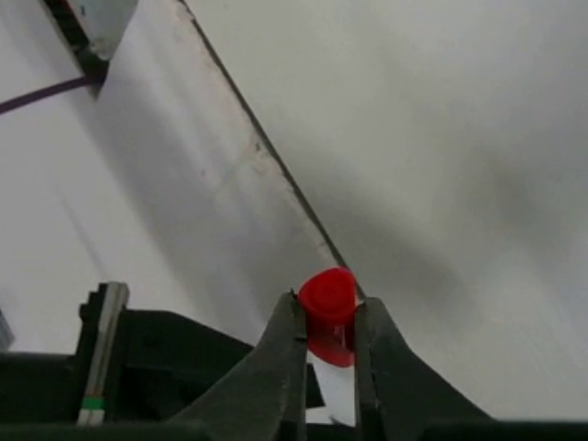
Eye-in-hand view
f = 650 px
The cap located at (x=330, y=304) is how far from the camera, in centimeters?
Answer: 13.5 centimeters
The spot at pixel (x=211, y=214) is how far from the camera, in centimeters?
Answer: 41.3 centimeters
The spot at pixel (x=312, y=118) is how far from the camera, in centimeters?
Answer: 33.2 centimeters
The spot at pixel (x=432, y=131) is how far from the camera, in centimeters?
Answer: 28.2 centimeters
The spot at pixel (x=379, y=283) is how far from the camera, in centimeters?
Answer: 32.9 centimeters
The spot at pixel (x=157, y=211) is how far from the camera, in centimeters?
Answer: 45.9 centimeters
